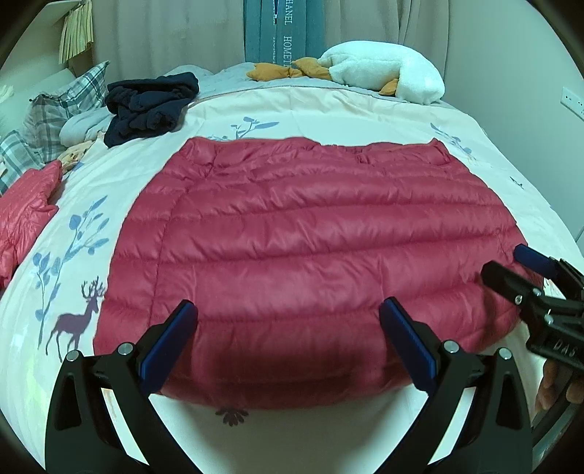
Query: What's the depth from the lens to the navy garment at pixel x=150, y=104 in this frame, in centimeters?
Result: About 43.2 cm
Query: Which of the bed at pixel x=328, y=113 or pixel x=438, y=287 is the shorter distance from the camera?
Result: Pixel x=438, y=287
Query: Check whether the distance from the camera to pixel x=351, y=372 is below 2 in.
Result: No
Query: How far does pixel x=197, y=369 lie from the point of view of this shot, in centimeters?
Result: About 9.4 cm
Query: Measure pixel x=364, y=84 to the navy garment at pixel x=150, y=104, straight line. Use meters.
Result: About 0.692 m
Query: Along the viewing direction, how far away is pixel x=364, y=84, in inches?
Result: About 25.0 in
